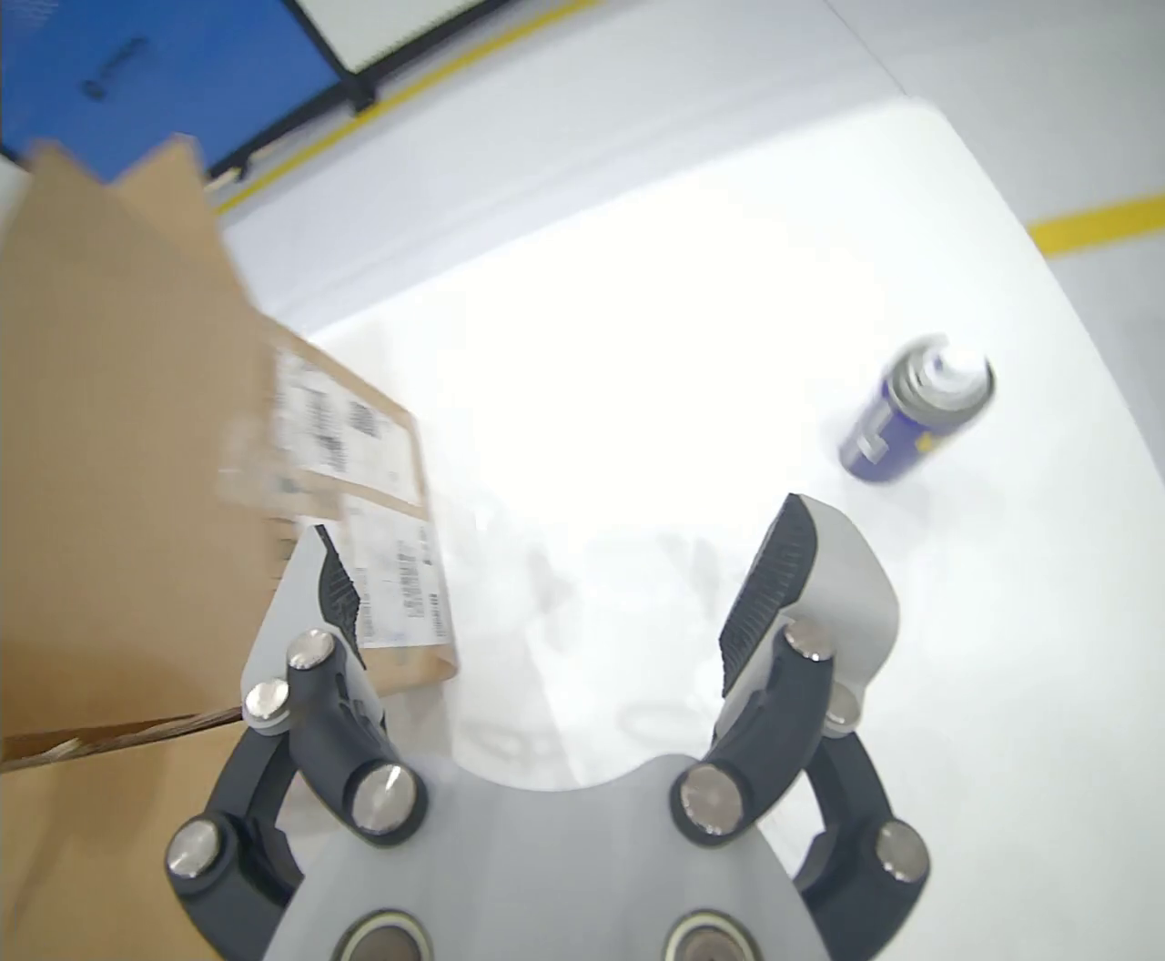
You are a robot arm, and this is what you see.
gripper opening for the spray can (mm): 37
